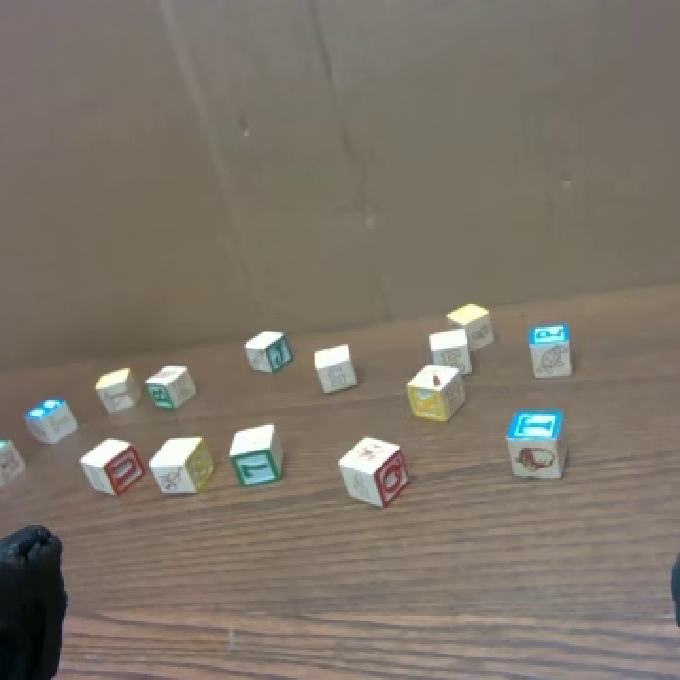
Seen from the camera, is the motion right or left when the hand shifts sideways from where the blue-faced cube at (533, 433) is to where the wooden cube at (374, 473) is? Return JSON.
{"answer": "left"}
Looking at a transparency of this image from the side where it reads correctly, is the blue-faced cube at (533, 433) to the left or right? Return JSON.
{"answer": "right"}
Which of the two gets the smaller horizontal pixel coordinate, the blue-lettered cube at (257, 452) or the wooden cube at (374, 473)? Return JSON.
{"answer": "the blue-lettered cube"}
